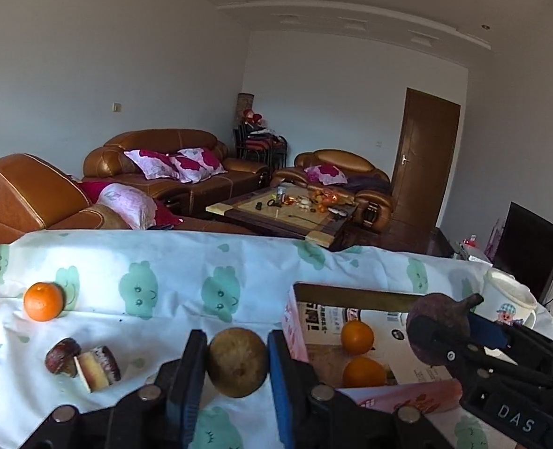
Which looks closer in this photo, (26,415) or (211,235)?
(26,415)

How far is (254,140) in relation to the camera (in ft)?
13.397

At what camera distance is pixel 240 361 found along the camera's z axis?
0.097 m

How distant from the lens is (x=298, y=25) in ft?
12.220

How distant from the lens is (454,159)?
150.67 inches

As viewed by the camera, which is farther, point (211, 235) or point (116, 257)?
point (211, 235)

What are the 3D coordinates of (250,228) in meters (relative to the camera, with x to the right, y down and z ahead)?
(-0.148, 0.020, 1.646)

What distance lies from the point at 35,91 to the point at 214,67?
8.677 feet

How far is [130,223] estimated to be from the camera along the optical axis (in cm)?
114.7

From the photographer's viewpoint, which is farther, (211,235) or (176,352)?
(211,235)

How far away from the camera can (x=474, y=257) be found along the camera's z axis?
1786 millimetres

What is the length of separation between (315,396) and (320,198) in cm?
223.1

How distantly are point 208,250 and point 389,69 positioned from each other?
15.301 ft

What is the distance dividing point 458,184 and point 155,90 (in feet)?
13.768

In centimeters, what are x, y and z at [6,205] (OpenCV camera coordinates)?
(-108.5, -13.3, 78.8)

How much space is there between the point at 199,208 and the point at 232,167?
1.290m

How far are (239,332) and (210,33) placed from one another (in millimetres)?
4338

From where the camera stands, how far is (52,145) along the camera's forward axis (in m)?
1.797

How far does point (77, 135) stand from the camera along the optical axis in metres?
2.027

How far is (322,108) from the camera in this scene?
4.231 meters

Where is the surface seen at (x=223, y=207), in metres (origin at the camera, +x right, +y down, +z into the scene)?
(-0.330, -0.108, 1.797)

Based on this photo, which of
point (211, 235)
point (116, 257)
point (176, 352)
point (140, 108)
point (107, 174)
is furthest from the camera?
point (140, 108)

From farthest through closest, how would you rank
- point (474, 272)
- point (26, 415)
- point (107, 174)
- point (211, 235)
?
point (107, 174) → point (474, 272) → point (211, 235) → point (26, 415)
